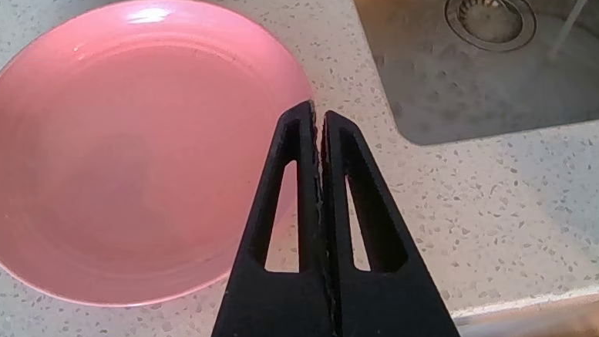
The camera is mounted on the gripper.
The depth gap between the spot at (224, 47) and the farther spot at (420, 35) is 32.8 cm.
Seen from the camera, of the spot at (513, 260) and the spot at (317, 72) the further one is the spot at (317, 72).
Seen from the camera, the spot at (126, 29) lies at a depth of 33.0 cm.
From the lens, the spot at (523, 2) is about 69.5 cm away.
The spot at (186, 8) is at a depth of 32.8 cm.
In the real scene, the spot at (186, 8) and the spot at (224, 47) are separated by 3.8 cm, point to point.
